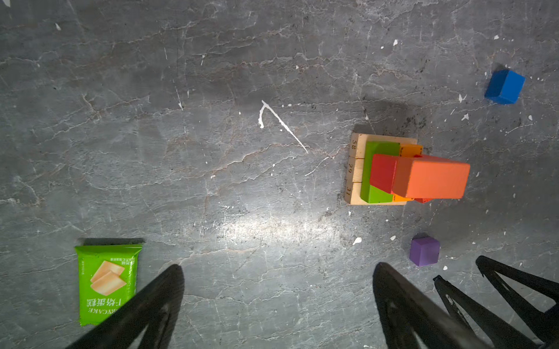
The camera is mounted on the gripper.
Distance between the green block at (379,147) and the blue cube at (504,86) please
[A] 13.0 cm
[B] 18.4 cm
B
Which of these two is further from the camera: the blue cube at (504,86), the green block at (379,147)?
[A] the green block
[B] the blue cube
B
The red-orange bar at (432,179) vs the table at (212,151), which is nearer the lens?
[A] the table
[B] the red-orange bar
B
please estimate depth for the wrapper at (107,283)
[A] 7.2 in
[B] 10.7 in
A
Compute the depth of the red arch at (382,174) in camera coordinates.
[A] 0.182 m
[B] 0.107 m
A
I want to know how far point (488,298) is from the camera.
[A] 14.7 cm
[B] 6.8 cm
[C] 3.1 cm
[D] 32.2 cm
D
